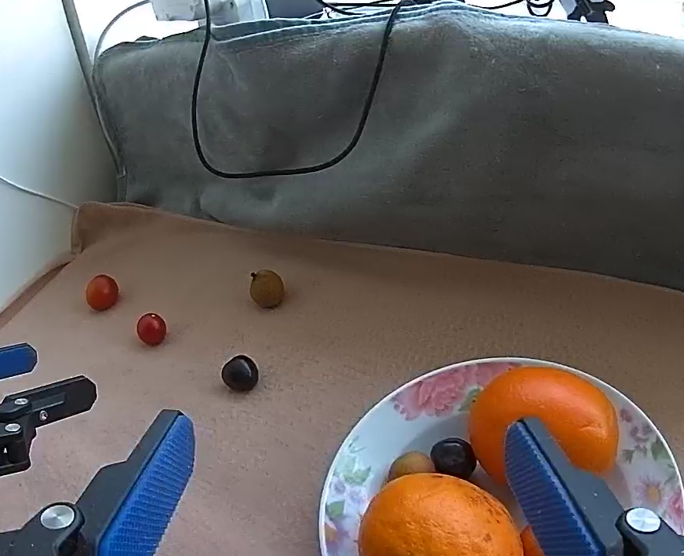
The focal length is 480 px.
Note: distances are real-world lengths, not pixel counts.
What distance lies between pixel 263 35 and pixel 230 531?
326 millimetres

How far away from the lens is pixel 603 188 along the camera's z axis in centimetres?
27.7

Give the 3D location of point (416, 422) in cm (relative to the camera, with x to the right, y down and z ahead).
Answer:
(4.0, 7.8, 25.4)

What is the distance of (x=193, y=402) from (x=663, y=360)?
0.320 meters

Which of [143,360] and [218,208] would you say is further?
[218,208]

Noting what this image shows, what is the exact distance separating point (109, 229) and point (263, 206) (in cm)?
20.4

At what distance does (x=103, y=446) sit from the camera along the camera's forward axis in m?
0.289

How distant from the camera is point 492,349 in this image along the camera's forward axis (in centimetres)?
30.9

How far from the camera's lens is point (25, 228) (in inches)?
17.29

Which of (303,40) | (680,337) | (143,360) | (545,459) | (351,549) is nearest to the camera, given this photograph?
(545,459)

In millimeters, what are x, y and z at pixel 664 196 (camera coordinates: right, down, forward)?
(208, -54, 261)

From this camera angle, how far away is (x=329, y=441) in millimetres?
274

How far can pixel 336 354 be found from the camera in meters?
0.329

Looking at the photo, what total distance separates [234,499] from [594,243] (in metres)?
0.287

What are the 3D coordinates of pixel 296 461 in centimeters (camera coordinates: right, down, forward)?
(-2.6, 10.6, 26.6)

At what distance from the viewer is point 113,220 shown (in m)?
0.493

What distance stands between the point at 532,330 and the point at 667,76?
0.191m

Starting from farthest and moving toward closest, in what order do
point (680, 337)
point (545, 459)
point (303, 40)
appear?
point (303, 40) → point (680, 337) → point (545, 459)

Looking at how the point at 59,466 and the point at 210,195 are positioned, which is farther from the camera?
the point at 210,195

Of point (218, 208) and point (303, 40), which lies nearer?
point (303, 40)

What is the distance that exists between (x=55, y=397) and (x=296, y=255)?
255mm

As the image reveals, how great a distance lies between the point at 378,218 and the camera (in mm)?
359

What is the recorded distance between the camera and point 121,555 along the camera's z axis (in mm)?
70
